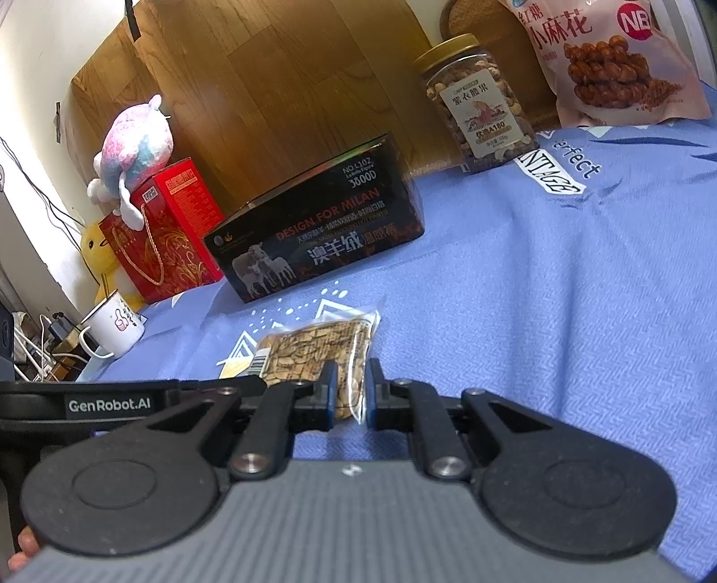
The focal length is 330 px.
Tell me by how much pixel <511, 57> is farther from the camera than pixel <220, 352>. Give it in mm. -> 45 mm
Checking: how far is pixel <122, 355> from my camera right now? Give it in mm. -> 431 mm
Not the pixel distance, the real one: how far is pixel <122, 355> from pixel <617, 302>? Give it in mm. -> 585 mm
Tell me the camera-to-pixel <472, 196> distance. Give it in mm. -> 284 mm
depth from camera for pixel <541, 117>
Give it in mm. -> 353 mm
